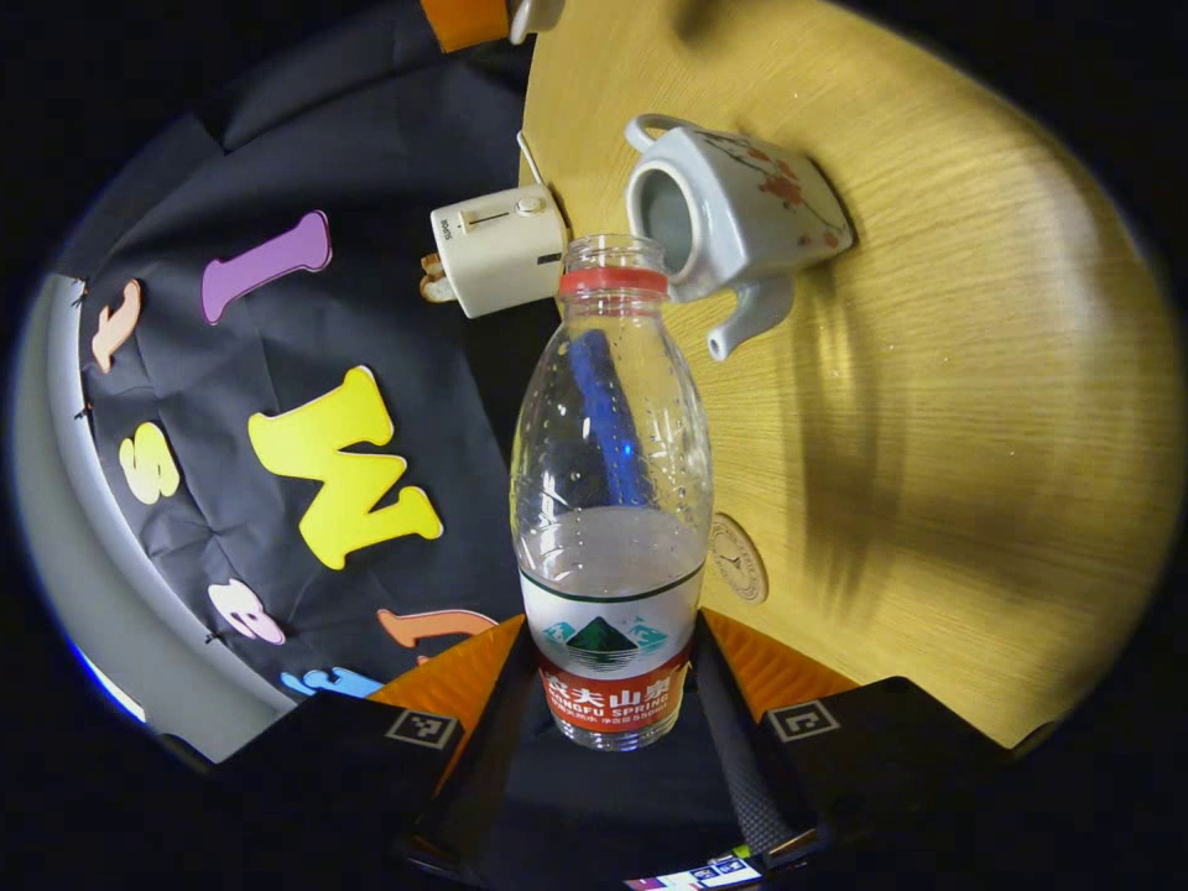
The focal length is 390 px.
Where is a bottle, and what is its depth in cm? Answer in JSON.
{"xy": [610, 474], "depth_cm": 9.0}
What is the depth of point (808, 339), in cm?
18.1
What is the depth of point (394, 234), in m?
0.490
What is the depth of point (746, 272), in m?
0.110
